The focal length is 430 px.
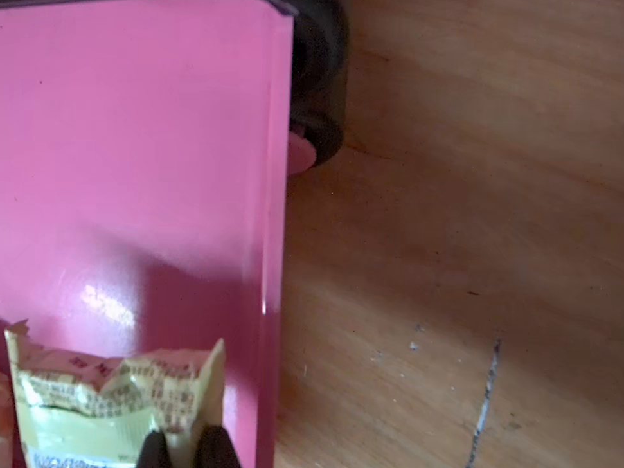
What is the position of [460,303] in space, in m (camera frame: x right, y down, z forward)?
(0.054, 0.025, 0.197)

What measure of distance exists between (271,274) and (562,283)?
13.2cm

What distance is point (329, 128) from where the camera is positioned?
161 mm

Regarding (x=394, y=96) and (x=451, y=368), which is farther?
(x=394, y=96)

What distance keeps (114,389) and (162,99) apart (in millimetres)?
84

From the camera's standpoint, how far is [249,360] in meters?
0.135

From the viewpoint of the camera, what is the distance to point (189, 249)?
0.137 m

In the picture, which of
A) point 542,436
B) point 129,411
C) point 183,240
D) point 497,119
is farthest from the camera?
point 497,119

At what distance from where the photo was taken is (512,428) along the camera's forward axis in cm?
18.7

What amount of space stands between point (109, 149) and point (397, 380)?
0.457 ft

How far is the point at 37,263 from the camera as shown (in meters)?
0.143

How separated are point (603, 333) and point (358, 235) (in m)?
0.088

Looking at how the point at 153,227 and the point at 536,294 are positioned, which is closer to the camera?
the point at 153,227

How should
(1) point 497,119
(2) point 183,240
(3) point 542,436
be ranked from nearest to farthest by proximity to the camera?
1. (2) point 183,240
2. (3) point 542,436
3. (1) point 497,119

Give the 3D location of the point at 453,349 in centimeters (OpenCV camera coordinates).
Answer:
(5.1, 4.1, 19.3)

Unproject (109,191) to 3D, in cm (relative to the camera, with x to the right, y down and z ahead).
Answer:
(-7.0, -1.4, 13.7)

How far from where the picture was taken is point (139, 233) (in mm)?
138

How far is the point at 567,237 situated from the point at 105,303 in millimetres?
178

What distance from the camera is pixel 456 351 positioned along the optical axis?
7.59 inches

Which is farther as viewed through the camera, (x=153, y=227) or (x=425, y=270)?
(x=425, y=270)

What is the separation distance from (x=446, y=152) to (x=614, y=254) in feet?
0.218

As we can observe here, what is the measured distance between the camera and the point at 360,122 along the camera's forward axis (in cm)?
21.5

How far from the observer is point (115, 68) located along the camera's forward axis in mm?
132
